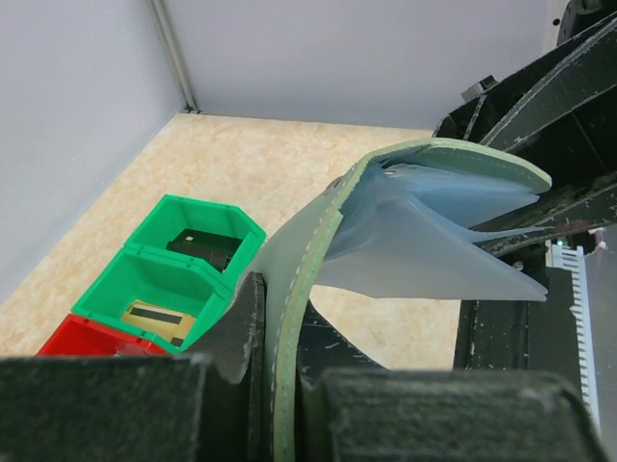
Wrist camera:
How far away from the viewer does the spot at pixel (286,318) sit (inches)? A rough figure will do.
roughly 4 inches
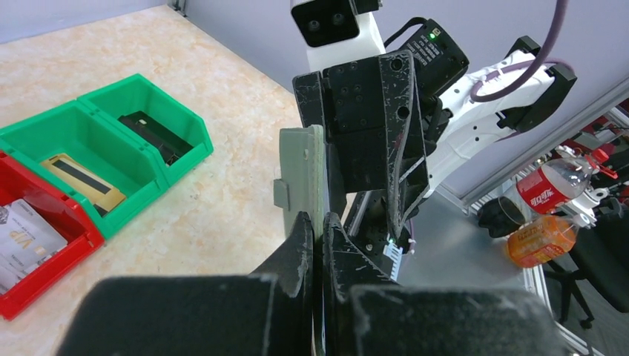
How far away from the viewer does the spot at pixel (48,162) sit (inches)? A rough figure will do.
roughly 18 inches
